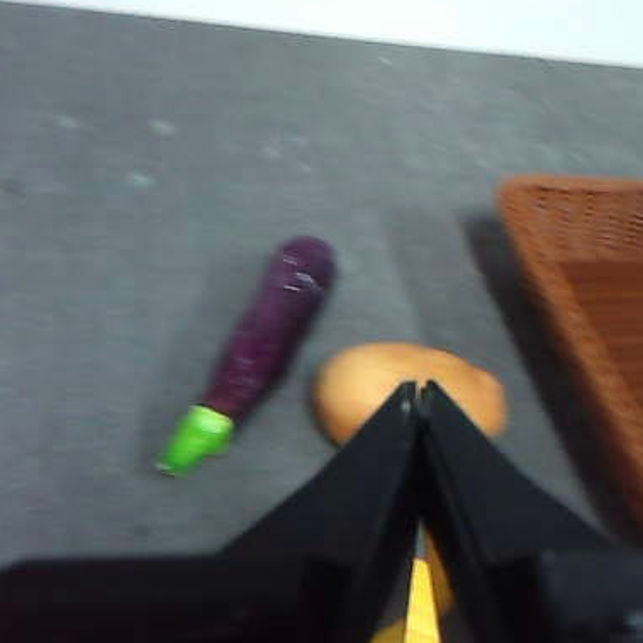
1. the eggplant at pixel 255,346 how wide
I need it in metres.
0.033 m.
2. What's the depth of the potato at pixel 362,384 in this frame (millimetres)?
363 mm.
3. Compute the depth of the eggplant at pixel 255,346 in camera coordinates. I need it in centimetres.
38.7 cm.
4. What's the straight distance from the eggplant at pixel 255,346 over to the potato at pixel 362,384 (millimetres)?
62 mm.
